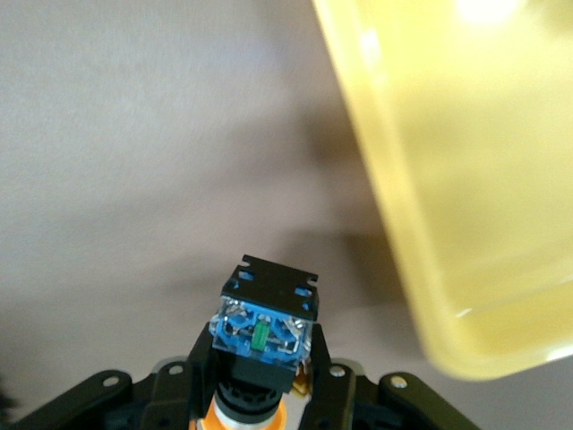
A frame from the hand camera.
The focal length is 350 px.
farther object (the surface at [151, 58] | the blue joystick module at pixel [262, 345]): surface at [151, 58]
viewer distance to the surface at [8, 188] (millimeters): 184
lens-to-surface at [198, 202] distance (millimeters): 188
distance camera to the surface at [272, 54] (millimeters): 167
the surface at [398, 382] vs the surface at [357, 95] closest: surface at [398, 382]
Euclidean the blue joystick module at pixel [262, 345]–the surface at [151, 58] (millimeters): 143
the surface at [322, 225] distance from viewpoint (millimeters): 193
